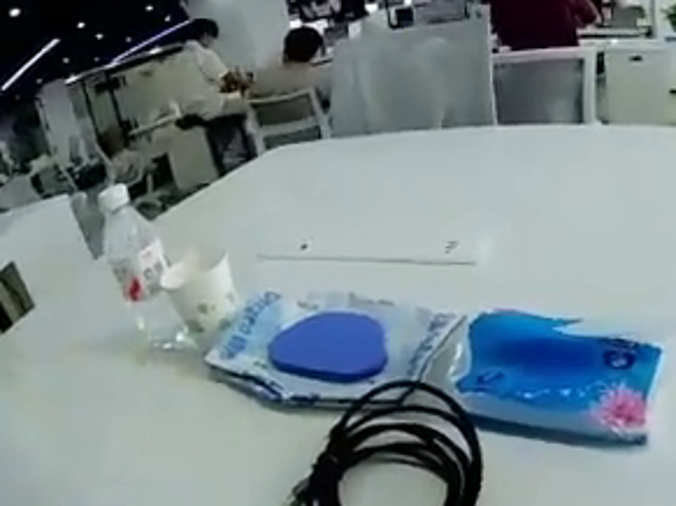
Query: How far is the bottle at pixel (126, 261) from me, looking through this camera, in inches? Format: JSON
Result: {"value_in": 18.6}
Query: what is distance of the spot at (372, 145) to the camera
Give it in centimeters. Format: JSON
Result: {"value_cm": 112.0}
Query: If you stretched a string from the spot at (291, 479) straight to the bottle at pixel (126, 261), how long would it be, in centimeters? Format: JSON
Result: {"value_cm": 28.7}
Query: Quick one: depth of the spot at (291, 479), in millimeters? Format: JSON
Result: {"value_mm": 312}
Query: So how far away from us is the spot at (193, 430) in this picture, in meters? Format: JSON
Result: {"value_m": 0.384}
